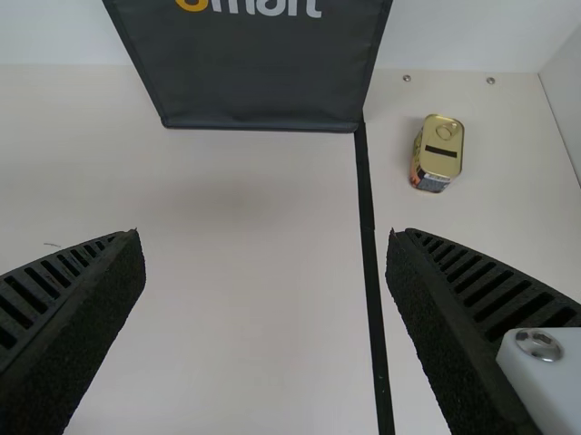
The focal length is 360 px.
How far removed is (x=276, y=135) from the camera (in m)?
0.534

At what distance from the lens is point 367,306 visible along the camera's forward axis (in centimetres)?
43.1

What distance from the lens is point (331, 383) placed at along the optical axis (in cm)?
39.5

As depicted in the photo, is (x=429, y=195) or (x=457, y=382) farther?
(x=429, y=195)

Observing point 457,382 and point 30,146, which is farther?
point 30,146

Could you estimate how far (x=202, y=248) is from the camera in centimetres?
45.8

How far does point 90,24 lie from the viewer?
52.6cm

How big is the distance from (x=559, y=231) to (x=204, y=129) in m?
0.522

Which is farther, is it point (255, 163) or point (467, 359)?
point (255, 163)

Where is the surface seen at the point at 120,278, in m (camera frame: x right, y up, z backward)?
(-0.047, -0.017, -0.097)

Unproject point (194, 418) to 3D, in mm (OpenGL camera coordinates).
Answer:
(-103, -215, -378)

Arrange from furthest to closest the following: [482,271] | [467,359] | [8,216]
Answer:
[8,216], [482,271], [467,359]

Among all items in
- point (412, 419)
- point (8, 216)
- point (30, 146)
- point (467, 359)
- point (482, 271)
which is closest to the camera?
point (467, 359)

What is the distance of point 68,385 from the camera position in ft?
0.238

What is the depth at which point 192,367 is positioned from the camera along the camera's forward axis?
39.8cm

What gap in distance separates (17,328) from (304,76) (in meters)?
0.435

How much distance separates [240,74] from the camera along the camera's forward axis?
0.446 meters

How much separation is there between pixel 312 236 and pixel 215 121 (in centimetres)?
22.5

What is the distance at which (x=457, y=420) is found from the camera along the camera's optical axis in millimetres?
69

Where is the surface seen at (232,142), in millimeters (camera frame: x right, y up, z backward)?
(-86, 110, -527)

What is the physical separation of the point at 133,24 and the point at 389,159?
366 mm

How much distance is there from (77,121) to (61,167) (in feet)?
0.267

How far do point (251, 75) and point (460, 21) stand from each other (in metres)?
0.329
